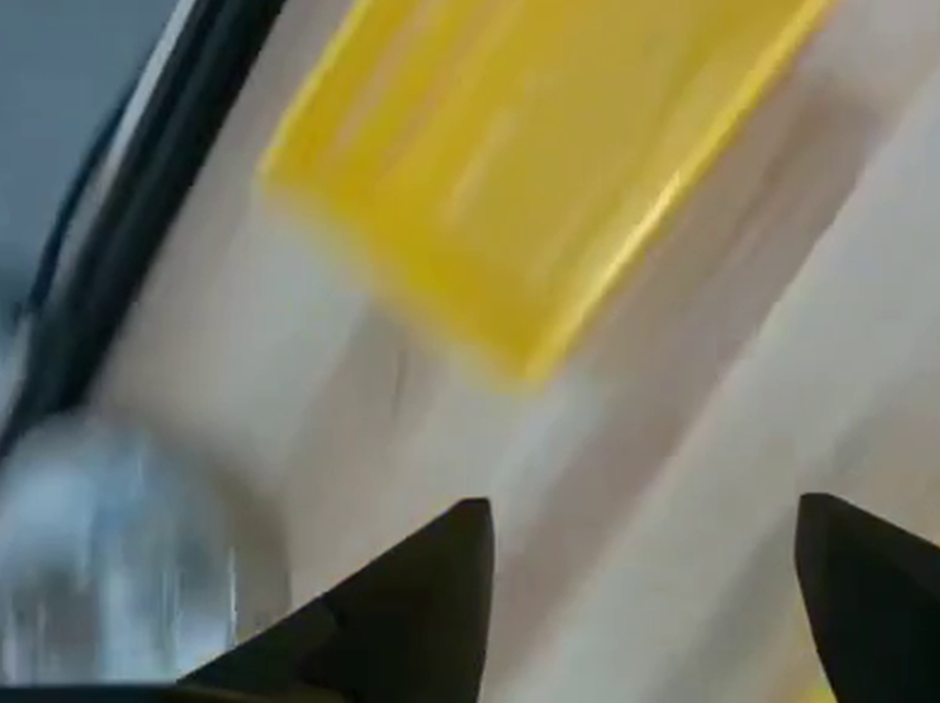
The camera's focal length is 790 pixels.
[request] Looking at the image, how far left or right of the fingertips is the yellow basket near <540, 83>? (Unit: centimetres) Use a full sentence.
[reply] The side-to-side move that centers the gripper on the yellow basket near <540, 83> is 2 centimetres to the left.
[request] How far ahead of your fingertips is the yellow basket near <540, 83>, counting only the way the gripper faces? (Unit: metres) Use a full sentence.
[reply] Measured along the approach axis, the fingertips are short of the yellow basket near <540, 83> by 0.20 metres.
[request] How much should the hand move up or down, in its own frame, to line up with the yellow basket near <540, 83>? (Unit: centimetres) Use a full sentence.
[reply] In gripper coordinates, the vertical correction needed to align with the yellow basket near <540, 83> is 7 centimetres up.
